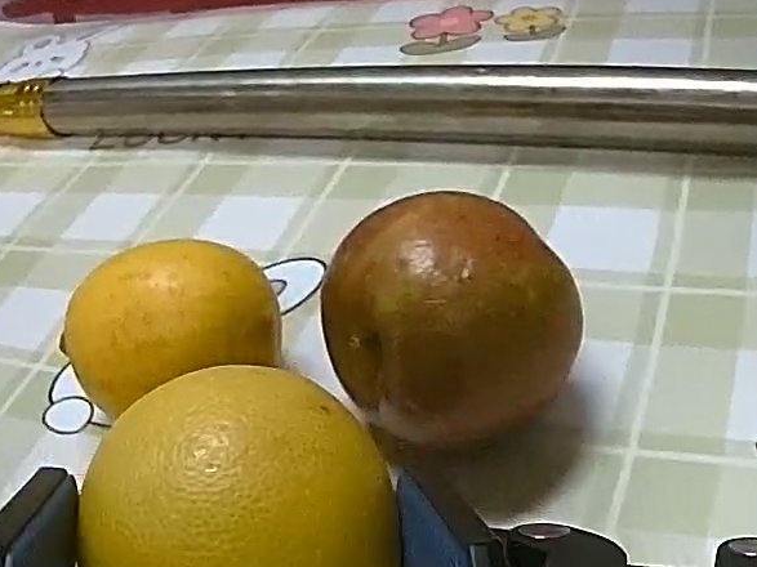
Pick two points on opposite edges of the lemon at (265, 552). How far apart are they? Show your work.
Real size ≈ 4.5 cm
Edges: (79, 552), (399, 552)
Apparent size = 399 - 79 = 320 px
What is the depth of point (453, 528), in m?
0.118
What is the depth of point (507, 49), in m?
0.421
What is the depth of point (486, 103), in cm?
34.3
